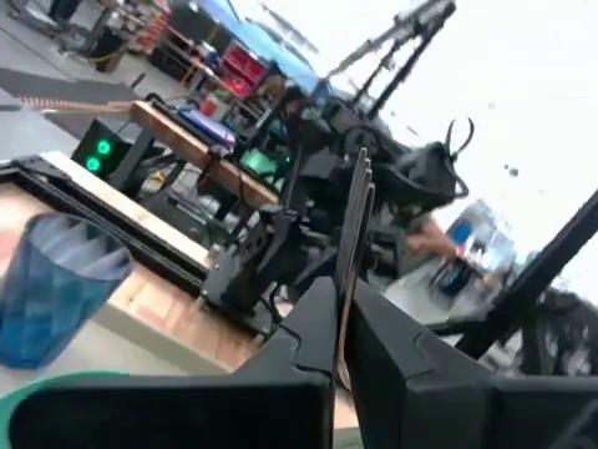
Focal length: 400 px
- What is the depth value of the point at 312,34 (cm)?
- roughly 451.3 cm
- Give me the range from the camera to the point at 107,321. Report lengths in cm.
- roughly 43.6 cm
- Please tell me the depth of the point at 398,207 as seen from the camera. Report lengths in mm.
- roughly 458 mm
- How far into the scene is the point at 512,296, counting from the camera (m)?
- roughly 0.625 m
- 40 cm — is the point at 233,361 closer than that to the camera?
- no
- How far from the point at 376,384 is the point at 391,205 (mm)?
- roughly 407 mm
